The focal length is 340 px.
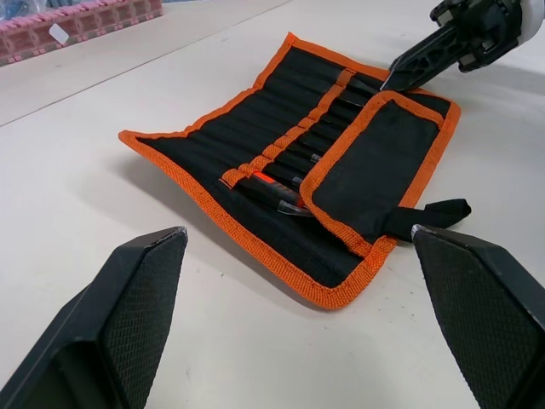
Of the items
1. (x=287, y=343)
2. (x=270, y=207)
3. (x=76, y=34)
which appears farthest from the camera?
(x=76, y=34)

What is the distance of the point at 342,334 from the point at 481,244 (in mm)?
83

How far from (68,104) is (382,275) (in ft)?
0.907

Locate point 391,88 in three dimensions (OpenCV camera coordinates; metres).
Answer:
(0.096, -0.091, 0.266)

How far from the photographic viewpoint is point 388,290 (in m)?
0.157

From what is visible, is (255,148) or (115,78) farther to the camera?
(115,78)

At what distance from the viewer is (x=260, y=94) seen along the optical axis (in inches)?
10.89

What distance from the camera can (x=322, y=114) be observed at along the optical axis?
0.255 meters

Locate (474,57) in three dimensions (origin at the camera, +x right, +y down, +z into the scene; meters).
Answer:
(0.160, -0.114, 0.261)

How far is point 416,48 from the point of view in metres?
0.264

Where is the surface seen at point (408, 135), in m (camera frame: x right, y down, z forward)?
(0.097, -0.047, 0.236)

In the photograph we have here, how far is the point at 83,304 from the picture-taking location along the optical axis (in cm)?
6.1

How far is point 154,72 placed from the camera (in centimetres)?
31.8

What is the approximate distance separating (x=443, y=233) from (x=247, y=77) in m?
0.255

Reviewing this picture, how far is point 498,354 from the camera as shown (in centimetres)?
6.4

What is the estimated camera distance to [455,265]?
79 mm

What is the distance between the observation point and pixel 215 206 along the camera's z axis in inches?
7.09

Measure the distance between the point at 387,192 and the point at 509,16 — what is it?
17.0 centimetres

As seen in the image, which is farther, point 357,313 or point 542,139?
point 542,139

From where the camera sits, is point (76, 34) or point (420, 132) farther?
point (76, 34)

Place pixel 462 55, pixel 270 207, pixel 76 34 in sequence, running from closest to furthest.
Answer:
pixel 270 207
pixel 462 55
pixel 76 34

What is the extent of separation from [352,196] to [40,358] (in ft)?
0.546

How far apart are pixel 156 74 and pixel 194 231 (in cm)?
19.9
